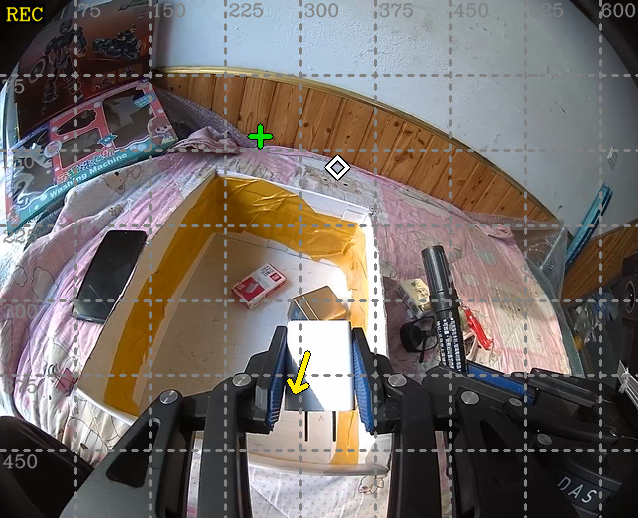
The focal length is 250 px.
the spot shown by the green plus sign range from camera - 63.2 cm
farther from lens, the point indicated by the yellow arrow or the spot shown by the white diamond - The spot shown by the white diamond
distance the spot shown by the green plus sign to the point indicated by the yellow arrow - 71.7 cm
